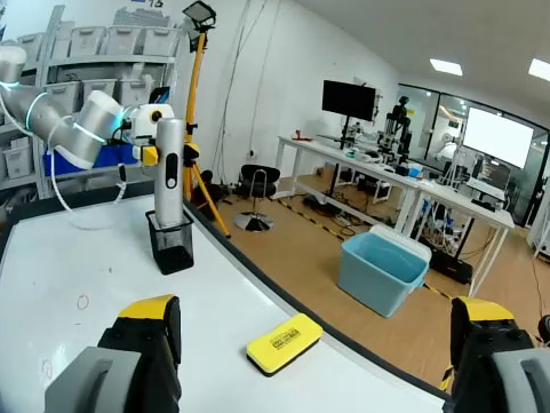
The distance between the lens and the dark label at pixel column 284, row 343 is 0.29 m.
Looking through the camera, the point at column 238, row 57 is about 2.38 m away.
The point at column 256, row 213 has a depth from the camera of 2.41 m.
Of the two, the point at column 286, row 33 and the point at column 157, row 129, the one nearest the camera is the point at column 157, row 129.
